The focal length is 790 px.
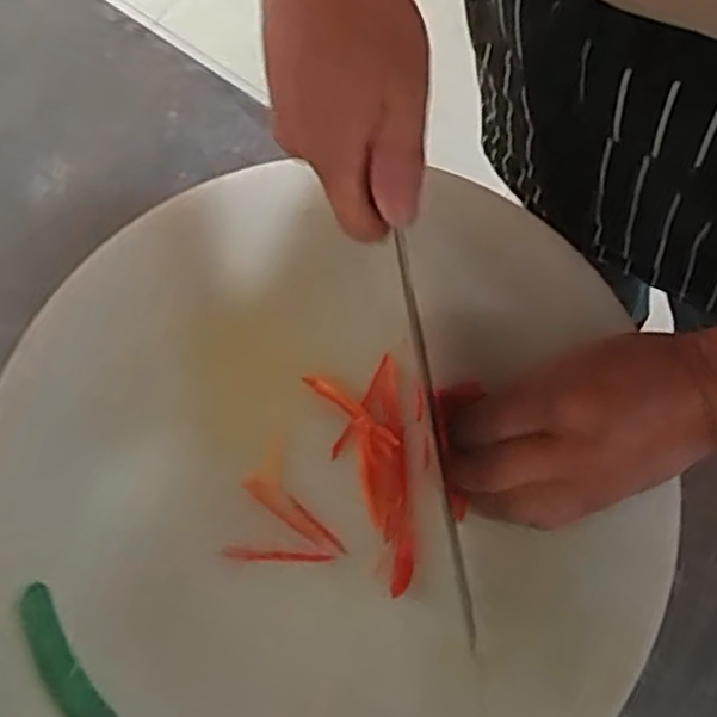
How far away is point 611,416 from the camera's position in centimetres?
33.9

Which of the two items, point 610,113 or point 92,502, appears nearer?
point 610,113

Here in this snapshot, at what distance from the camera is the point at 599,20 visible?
0.338 m

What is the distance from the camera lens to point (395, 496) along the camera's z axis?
0.420 meters

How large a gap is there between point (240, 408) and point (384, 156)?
177 millimetres

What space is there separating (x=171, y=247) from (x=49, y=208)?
0.098 meters

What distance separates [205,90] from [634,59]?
289mm

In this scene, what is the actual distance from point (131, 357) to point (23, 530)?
0.102 m

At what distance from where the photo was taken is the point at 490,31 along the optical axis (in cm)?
47.7

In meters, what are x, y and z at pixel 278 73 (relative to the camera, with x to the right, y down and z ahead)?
(-0.033, -0.125, 0.346)

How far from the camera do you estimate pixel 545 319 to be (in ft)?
1.443

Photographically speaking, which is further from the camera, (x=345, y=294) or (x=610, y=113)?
(x=345, y=294)

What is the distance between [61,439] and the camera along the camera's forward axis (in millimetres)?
453

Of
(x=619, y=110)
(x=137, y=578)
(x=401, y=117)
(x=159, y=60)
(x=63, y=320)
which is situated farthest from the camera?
(x=159, y=60)

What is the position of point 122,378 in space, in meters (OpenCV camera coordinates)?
(-0.126, 0.010, 0.458)

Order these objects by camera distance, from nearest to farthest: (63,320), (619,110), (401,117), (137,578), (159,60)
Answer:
(401,117)
(619,110)
(137,578)
(63,320)
(159,60)

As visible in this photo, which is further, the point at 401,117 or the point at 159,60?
the point at 159,60

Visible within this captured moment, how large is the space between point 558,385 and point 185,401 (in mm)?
210

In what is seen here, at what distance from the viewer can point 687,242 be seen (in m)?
0.484

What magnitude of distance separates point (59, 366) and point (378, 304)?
0.591 feet

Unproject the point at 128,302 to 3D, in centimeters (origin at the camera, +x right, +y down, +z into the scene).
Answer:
(-12.7, -3.3, 47.0)

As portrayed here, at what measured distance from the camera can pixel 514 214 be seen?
1.467 ft

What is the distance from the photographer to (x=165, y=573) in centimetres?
42.9
